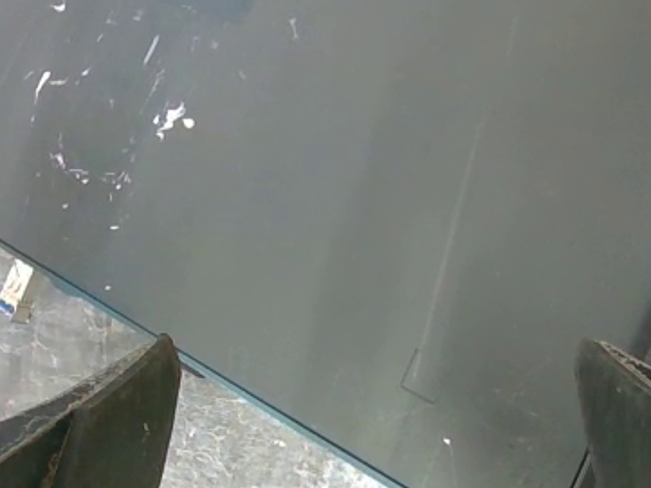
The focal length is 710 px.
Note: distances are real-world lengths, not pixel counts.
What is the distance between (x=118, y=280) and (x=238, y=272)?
57 mm

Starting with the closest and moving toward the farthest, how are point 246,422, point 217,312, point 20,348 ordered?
point 217,312
point 246,422
point 20,348

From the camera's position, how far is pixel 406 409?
0.215 meters

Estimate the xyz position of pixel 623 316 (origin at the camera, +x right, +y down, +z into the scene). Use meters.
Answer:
(0.083, 0.020, 0.189)

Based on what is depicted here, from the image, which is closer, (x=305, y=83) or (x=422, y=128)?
(x=422, y=128)

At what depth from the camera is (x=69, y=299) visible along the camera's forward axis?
35.4cm

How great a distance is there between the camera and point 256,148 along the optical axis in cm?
26.3

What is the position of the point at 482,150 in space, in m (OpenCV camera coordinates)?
(0.050, -0.030, 0.220)

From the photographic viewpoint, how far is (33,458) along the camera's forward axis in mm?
92

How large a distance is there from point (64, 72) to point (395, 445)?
8.77 inches

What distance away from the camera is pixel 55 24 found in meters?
0.334

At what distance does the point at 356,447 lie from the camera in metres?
0.221

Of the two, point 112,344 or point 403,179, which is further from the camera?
point 112,344

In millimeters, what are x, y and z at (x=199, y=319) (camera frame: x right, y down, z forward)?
(-45, 28, 260)

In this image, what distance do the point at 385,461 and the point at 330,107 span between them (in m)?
0.122

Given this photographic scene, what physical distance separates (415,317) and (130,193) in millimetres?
134

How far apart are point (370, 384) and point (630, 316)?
0.082 meters

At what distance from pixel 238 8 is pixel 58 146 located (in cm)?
10.1

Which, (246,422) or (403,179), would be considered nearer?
(403,179)

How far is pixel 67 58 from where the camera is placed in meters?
0.325

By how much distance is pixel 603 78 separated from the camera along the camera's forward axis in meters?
0.206

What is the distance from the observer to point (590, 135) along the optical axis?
204 mm

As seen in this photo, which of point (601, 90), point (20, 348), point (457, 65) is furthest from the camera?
point (20, 348)
